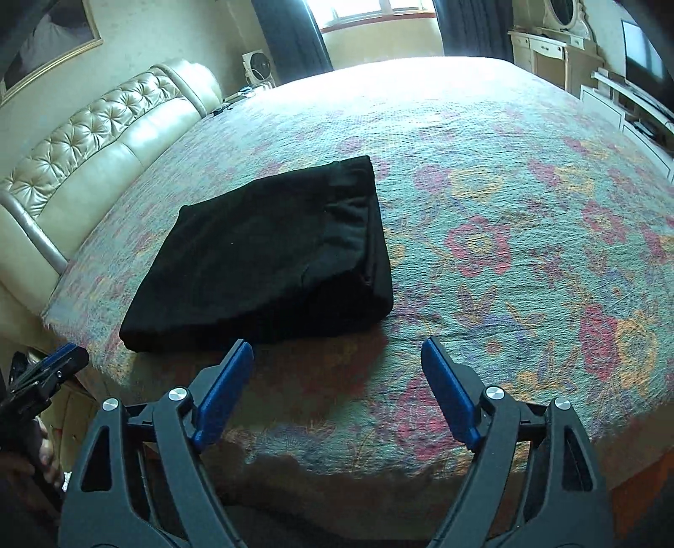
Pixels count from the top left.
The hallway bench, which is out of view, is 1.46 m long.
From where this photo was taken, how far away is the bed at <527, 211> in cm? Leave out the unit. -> 24.2
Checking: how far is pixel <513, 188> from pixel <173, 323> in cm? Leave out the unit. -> 42.3
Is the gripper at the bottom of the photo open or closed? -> The gripper is open.
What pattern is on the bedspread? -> A colorful floral pattern.
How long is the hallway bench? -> 1.46 m
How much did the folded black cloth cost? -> Can't tell from the photo.
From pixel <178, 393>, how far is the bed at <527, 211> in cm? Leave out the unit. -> 34.5
